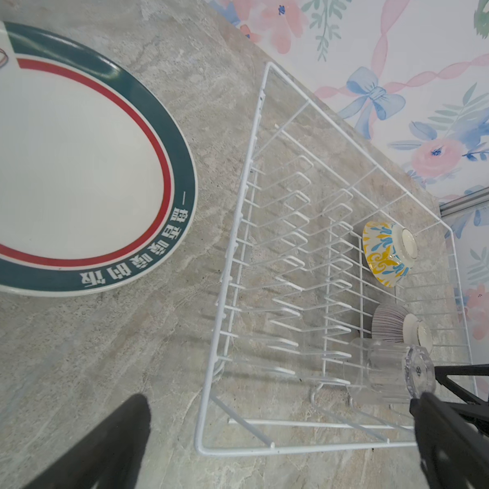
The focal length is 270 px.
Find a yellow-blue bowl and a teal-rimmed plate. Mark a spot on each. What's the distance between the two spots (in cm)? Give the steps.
Yellow-blue bowl: pixel (385, 254), depth ≈ 46.2 cm
Teal-rimmed plate: pixel (25, 161), depth ≈ 20.5 cm
Offset across the image ≈ 37.4 cm
Depth offset = 46.2 - 20.5 = 25.7 cm
Straight-line distance = √(offset across the image² + depth offset²) = √(37.4² + 25.7²) = 45.4 cm
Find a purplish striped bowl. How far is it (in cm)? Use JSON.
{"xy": [391, 324], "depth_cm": 42.4}
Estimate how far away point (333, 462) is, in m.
0.36
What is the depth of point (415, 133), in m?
0.65
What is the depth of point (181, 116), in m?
0.34
